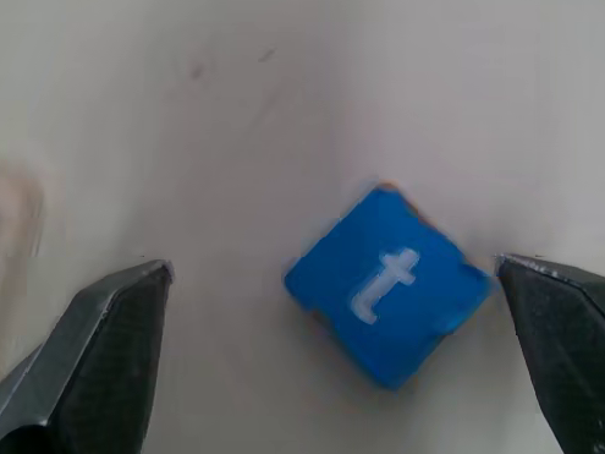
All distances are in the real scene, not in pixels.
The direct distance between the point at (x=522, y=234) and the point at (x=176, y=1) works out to 4.0 inches.
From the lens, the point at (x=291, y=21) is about 4.7 inches away.
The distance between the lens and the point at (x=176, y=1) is 4.8 inches.
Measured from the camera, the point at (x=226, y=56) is 4.7 inches away.
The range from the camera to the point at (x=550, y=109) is 4.4 inches.
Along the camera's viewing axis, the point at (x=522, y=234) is 4.2 inches out.
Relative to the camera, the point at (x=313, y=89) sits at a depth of 4.6 inches.
